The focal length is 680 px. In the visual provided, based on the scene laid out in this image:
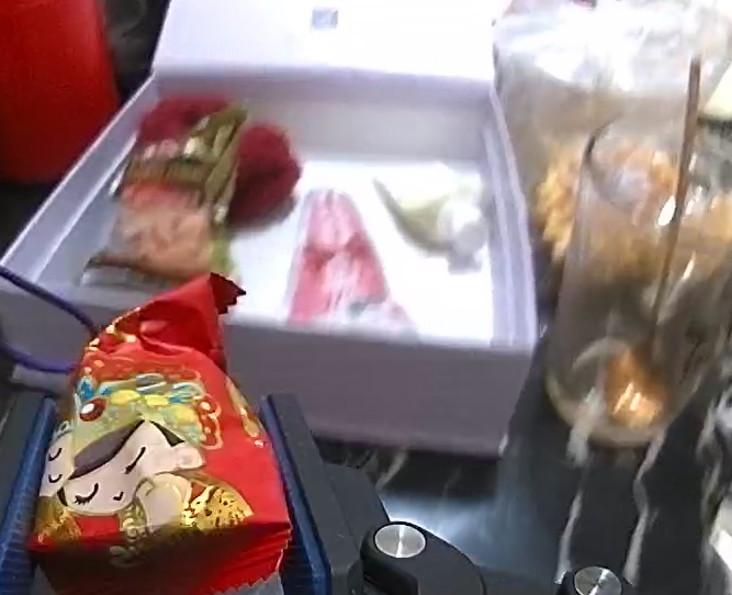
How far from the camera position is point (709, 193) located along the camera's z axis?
265mm

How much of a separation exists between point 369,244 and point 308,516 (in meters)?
0.283

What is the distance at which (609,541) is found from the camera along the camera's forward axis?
24.6 cm

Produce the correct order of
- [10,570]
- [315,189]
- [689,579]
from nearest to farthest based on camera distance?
[10,570]
[689,579]
[315,189]

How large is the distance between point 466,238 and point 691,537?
18.6 cm

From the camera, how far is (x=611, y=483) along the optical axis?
266 mm

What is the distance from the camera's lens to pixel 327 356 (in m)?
0.251

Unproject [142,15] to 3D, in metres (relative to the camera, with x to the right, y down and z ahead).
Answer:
(-0.161, -0.213, 0.457)

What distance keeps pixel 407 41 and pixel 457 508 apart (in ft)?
0.941

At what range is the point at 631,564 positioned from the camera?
23.8 cm

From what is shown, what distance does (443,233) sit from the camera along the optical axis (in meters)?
0.356

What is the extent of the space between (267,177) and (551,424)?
0.195 meters

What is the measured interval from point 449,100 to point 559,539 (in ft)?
0.880

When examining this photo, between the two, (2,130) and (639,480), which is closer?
(639,480)

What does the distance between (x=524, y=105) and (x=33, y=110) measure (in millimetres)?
300

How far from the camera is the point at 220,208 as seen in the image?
32.8cm

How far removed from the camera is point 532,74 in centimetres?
36.8

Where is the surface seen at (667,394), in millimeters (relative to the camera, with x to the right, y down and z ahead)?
(126, 40, 257)

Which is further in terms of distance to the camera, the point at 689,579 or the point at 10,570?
the point at 689,579

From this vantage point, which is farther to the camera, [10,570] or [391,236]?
[391,236]

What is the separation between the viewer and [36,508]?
86 millimetres

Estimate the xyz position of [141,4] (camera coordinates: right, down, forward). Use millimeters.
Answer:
(-160, -220, 453)

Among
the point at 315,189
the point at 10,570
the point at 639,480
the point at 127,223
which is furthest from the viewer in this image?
the point at 315,189
